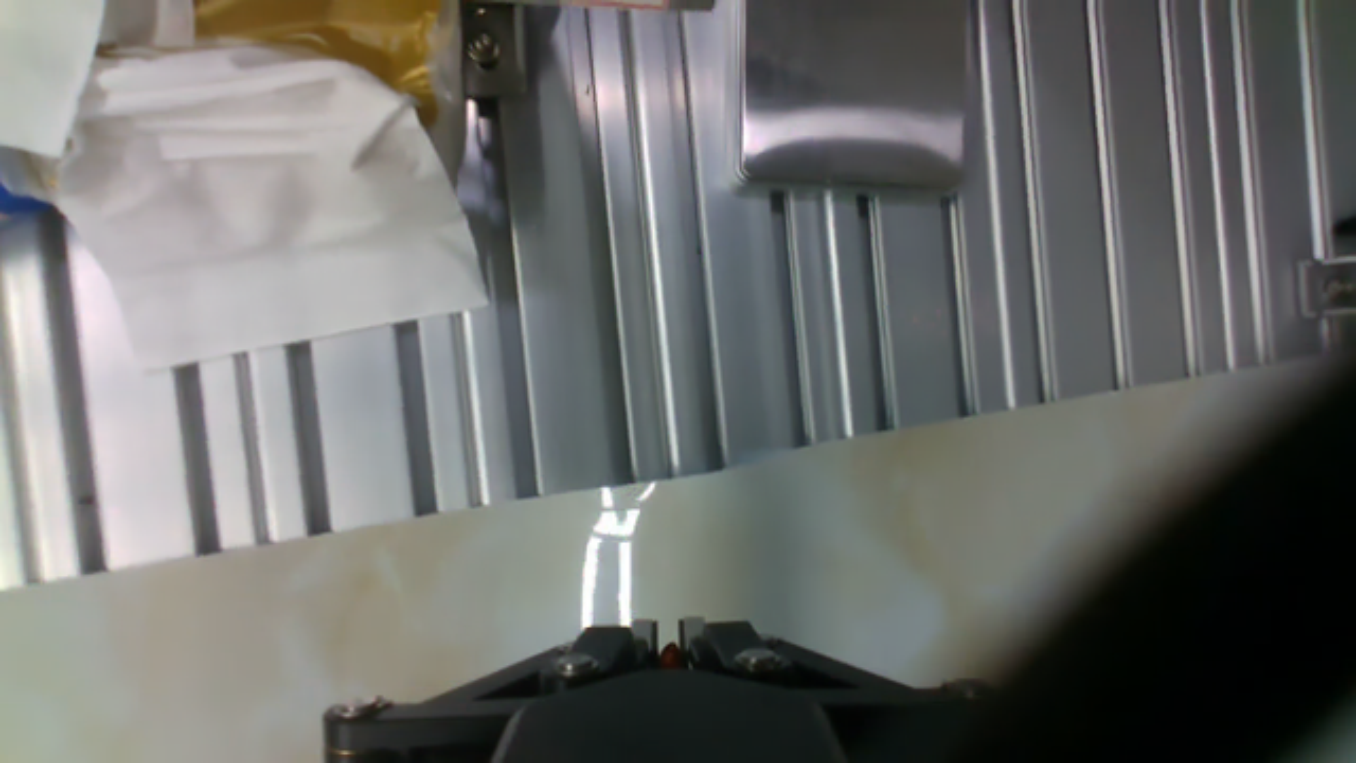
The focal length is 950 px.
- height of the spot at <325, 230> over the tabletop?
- around 1.9 centimetres
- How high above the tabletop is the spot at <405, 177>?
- around 4.9 centimetres
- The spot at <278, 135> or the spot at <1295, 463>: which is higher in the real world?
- the spot at <278, 135>
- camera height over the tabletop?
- around 38.7 centimetres
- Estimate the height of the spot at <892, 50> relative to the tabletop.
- around 1.9 centimetres
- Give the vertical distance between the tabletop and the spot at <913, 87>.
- around 1.9 centimetres
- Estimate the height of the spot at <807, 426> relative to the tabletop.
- around 0.0 centimetres
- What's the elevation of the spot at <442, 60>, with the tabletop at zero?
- around 4.2 centimetres
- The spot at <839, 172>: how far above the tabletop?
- around 1.8 centimetres
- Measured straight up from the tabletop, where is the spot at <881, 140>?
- around 1.8 centimetres
